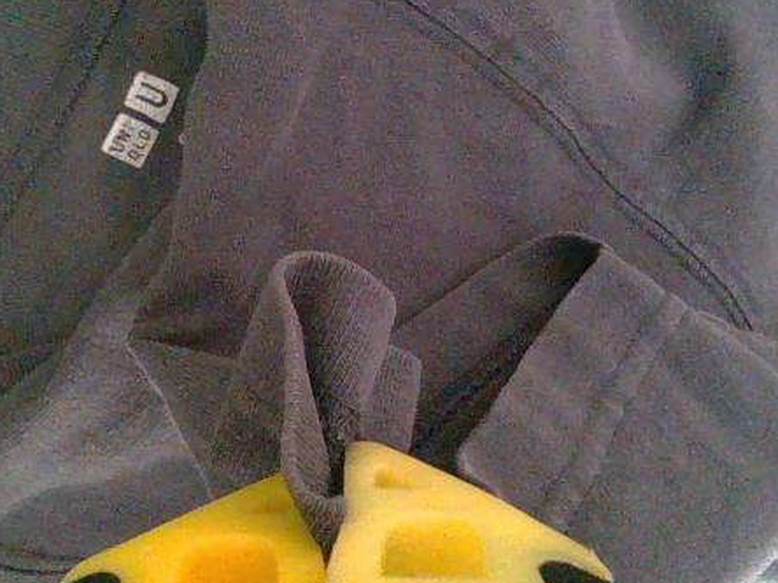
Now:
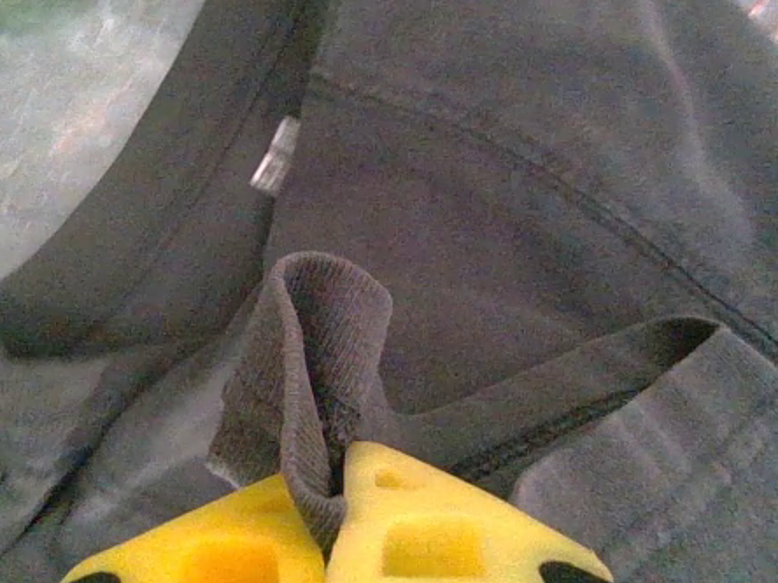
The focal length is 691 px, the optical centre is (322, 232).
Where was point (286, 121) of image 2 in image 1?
[143, 73]
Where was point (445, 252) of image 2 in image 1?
[341, 228]
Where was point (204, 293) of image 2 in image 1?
[48, 291]
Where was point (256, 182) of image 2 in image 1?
[107, 152]
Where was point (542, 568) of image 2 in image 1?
on the gripper
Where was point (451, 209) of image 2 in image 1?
[345, 175]
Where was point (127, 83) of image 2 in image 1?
out of view
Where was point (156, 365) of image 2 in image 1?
out of view
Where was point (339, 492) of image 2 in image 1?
on the gripper
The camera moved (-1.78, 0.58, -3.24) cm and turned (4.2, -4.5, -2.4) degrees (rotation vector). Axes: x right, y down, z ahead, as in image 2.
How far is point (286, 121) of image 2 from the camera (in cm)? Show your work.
In image 1: (143, 73)
Lens distortion: small
Without the rotation = (143, 73) rotated by (-4.2, 4.5, 2.4) degrees = (207, 122)
Parallax in x = 207 - 286 = -79 px
Pixels from centre = 207 - 322 = -115 px
Depth = (focal length * move right - pixels from centre * move ahead) / parallax = (691 * (-1.78) - (-115) * (-3.24)) / (-79) = (-1229.98 - 372.6) / (-79) = -1602.58 / (-79) = 20.3 cm
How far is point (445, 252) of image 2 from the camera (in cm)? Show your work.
In image 1: (341, 228)
Lens distortion: small
Without the rotation = (341, 228) rotated by (-4.2, 4.5, 2.4) degrees = (395, 281)
Parallax in x = 395 - 445 = -50 px
Pixels from centre = 395 - 322 = 73 px
Depth = (focal length * move right - pixels from centre * move ahead) / parallax = (691 * (-1.78) - 73 * (-3.24)) / (-50) = (-1229.98 - (-236.52)) / (-50) = -993.46 / (-50) = 19.9 cm
